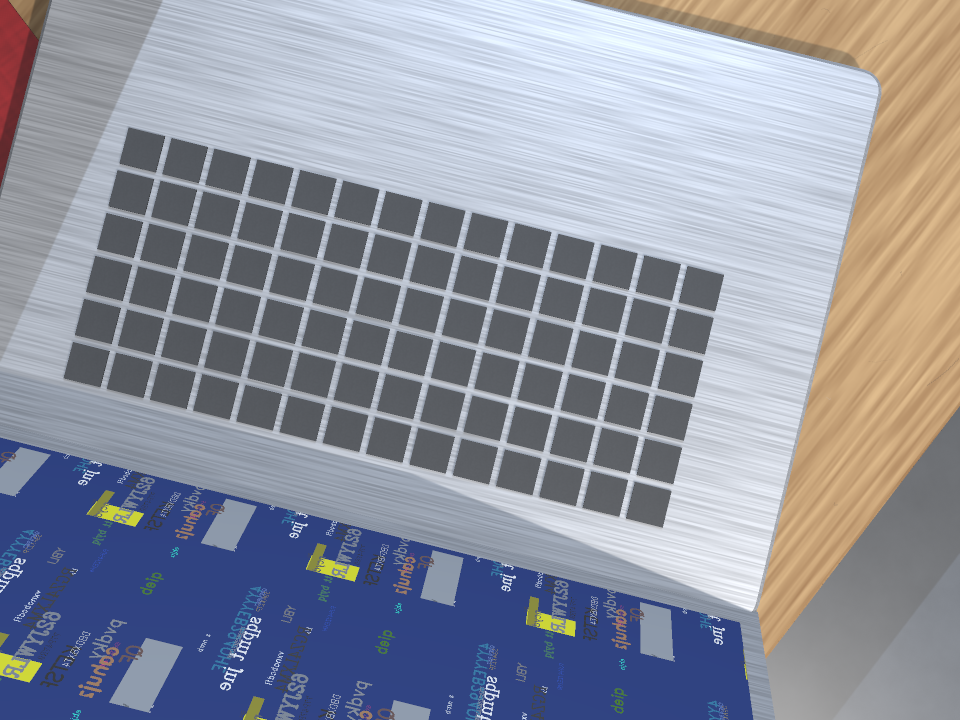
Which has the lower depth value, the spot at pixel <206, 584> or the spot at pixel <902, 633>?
the spot at pixel <206, 584>
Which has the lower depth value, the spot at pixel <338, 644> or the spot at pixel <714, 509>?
the spot at pixel <338, 644>
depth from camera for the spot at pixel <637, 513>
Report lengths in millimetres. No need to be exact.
485 mm
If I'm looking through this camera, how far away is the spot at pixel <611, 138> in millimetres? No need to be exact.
490 mm
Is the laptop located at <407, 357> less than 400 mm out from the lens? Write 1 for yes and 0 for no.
0
